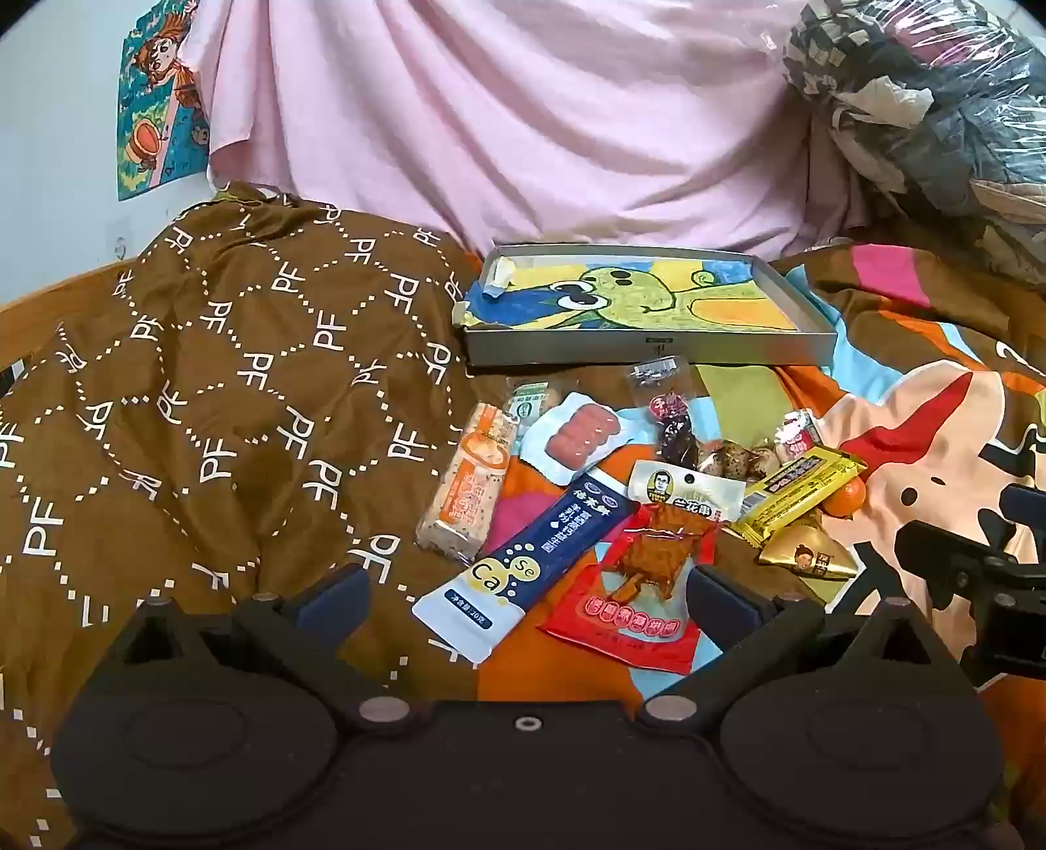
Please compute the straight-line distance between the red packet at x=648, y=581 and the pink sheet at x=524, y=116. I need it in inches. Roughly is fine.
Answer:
23 in
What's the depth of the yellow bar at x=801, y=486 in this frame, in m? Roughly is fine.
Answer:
0.30 m
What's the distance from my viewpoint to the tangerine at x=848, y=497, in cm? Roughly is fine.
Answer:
30 cm
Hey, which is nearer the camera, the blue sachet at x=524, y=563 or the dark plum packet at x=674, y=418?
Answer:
The blue sachet
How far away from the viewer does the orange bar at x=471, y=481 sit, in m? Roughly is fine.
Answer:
0.29 m
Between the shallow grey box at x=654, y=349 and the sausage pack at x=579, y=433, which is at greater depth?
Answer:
The shallow grey box
